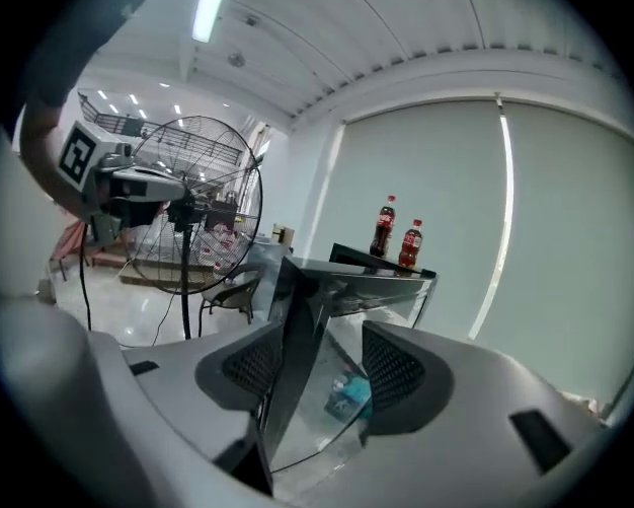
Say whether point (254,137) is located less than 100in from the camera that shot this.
no
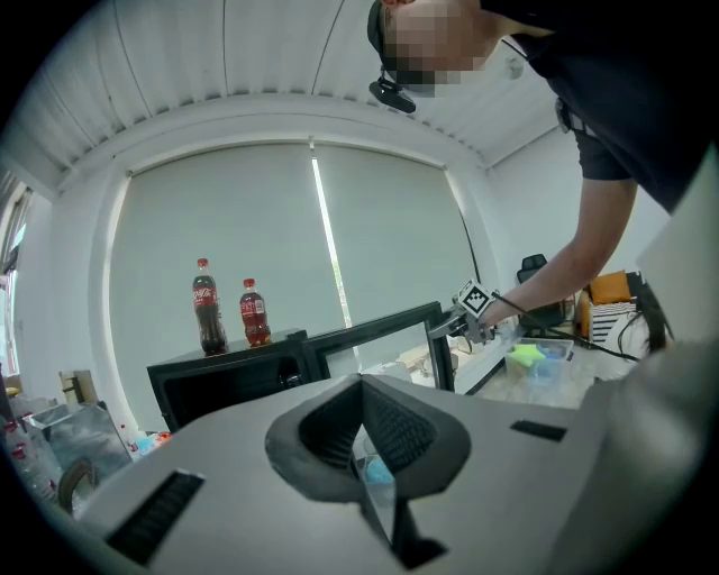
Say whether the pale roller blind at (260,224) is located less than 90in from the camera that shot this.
yes
